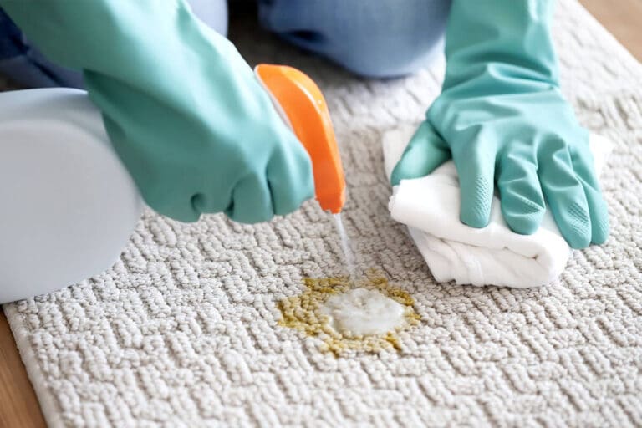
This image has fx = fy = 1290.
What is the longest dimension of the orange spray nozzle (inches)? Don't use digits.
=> Four inches.
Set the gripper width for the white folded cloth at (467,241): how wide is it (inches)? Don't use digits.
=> Six inches.
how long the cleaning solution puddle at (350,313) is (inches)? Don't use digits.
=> Four inches.
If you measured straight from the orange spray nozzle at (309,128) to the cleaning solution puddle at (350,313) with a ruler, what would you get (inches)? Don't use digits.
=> Six inches.
